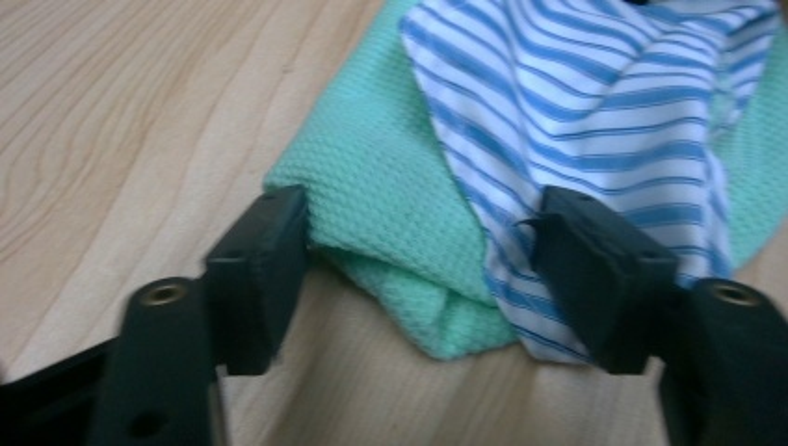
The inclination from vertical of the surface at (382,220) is 83 degrees.
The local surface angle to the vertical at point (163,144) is 90 degrees.
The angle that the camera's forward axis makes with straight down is 25 degrees.
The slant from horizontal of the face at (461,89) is 12 degrees.
